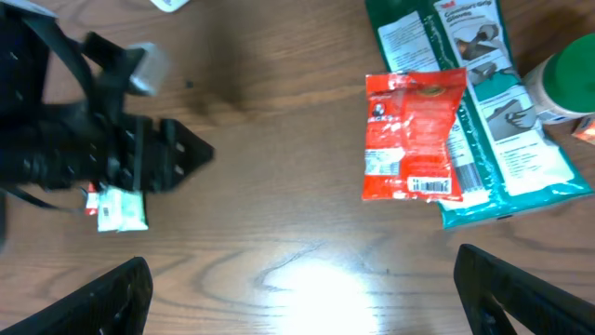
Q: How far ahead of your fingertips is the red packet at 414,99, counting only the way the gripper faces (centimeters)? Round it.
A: about 27 centimeters
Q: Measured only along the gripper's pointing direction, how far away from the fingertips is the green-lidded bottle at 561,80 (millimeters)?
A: about 200 millimeters
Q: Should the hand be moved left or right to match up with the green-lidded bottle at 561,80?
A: right
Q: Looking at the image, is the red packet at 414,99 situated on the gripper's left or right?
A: right
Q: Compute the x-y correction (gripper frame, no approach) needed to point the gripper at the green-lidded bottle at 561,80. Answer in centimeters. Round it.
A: 23 centimeters to the right and 3 centimeters up
